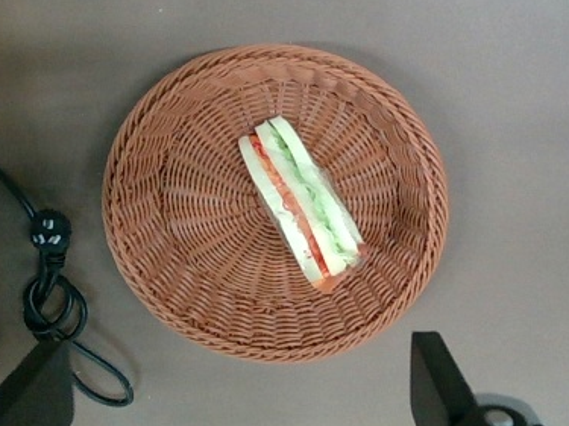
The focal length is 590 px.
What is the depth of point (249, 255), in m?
0.554
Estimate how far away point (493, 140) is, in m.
0.539
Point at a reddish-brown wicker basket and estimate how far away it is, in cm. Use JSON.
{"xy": [182, 229], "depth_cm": 54.7}
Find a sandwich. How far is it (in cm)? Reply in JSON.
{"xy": [301, 199], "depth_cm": 45.9}
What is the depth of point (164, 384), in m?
0.615
